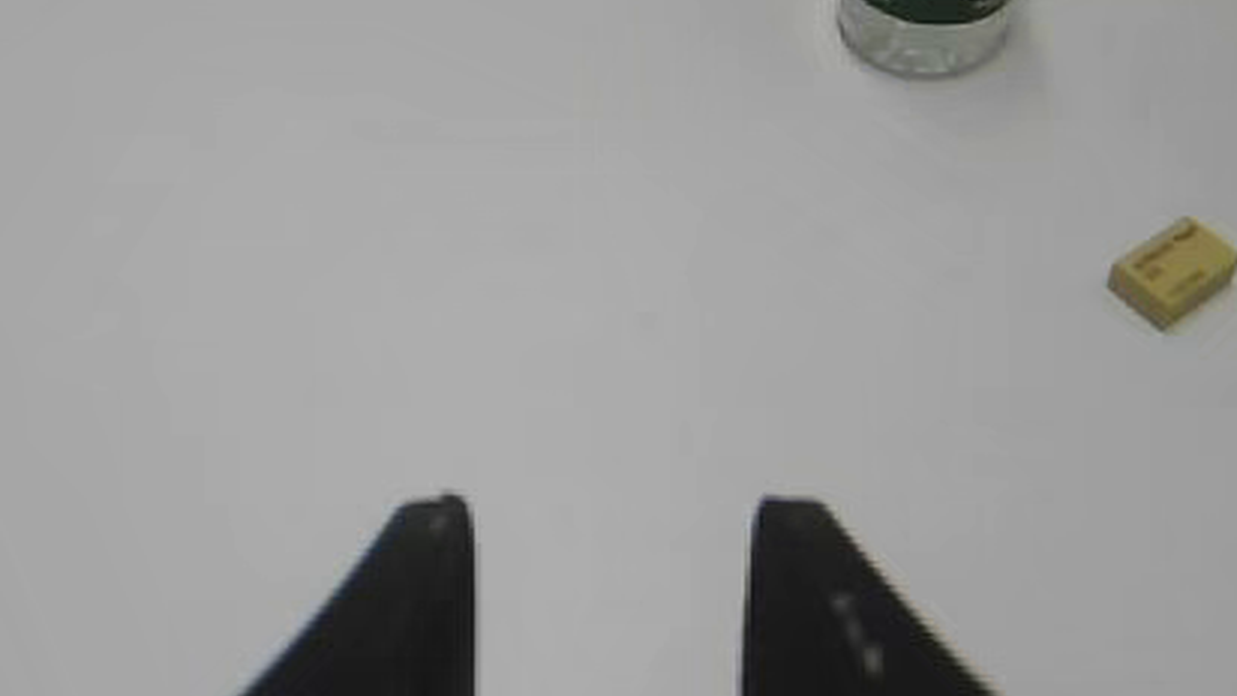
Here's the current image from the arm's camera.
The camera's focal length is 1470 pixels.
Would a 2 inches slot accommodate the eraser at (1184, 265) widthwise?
yes
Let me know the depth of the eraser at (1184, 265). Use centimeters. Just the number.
43
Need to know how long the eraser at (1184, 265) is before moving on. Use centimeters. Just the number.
3
